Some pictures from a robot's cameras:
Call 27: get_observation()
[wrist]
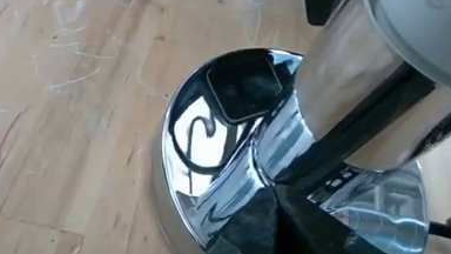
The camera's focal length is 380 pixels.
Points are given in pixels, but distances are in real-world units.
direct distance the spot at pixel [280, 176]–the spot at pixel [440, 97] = 2 inches
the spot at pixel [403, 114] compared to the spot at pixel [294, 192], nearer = the spot at pixel [403, 114]
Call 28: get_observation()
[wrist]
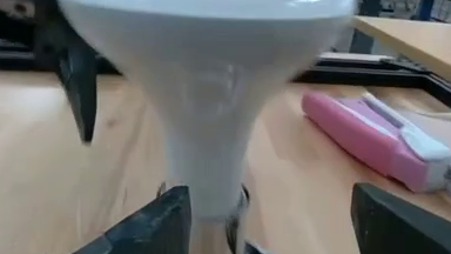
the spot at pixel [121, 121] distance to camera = 16 inches
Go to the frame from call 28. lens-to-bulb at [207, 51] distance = 3 inches
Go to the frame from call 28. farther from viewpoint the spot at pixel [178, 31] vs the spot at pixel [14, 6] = the spot at pixel [14, 6]
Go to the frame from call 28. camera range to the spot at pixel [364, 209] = 4 inches
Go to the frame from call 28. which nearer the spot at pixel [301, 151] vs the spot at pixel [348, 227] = the spot at pixel [348, 227]
